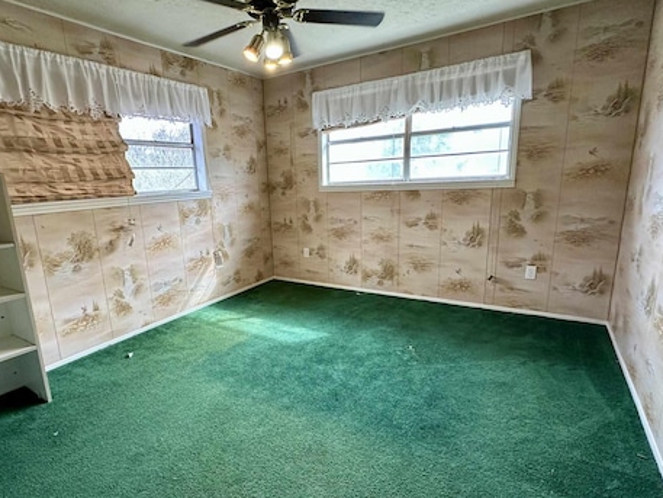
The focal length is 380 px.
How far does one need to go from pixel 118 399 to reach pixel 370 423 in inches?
58.6

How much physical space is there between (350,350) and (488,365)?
2.95 feet

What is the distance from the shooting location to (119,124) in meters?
2.85

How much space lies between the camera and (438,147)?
3661 millimetres

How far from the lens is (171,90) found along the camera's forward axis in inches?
125

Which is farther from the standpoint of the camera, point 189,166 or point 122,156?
point 189,166

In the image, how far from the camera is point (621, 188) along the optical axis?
10.1 feet

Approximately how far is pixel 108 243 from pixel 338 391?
2.08 meters

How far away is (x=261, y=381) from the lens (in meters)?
2.36

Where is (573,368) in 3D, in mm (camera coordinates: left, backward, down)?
(-1493, -2581, 758)

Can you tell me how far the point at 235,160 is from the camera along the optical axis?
402cm

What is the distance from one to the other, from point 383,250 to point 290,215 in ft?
3.90

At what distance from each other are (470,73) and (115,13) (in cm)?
271

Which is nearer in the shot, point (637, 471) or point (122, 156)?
point (637, 471)

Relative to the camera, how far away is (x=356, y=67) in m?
3.80

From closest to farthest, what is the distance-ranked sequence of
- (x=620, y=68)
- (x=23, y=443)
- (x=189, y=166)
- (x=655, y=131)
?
(x=23, y=443)
(x=655, y=131)
(x=620, y=68)
(x=189, y=166)

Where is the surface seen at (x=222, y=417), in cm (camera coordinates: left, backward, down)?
(61, -199, 92)

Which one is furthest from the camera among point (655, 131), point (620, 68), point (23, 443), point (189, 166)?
point (189, 166)

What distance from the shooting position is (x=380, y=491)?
1.56 m

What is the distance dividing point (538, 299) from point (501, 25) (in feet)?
7.31

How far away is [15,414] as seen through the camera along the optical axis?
1.95 metres

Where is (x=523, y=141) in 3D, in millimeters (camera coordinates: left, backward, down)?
(-1498, -3316, -850)

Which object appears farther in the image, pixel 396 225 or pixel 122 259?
pixel 396 225
